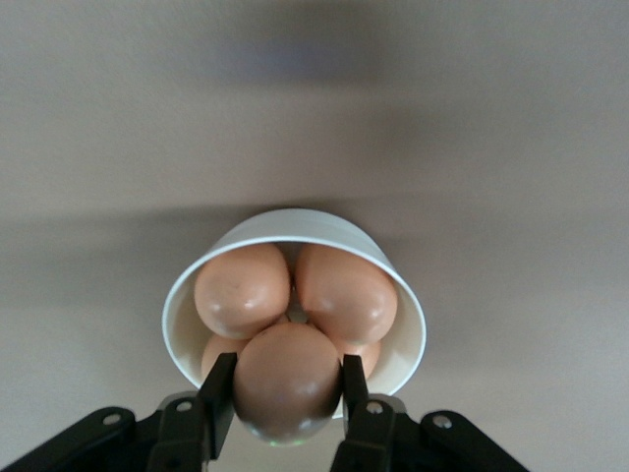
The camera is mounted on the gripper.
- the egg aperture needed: 0.039 metres
